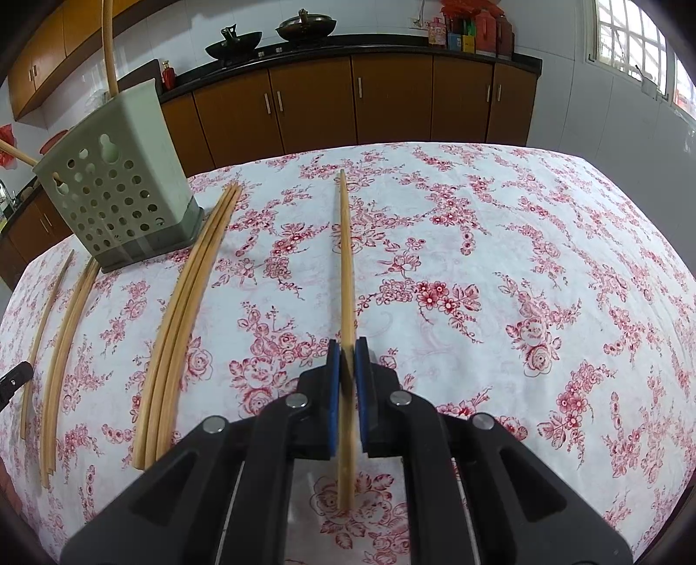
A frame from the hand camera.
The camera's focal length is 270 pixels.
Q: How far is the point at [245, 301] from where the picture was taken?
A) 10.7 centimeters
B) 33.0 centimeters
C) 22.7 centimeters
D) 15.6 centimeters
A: D)
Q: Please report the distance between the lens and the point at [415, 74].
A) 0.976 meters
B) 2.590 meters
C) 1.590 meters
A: A)
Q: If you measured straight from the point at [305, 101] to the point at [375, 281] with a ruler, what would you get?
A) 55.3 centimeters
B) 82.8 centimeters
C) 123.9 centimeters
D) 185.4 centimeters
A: C)
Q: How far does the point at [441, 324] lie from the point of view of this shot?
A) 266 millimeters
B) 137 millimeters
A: B)
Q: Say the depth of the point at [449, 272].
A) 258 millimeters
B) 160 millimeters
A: B)
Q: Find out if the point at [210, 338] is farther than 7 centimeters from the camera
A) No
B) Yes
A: B)
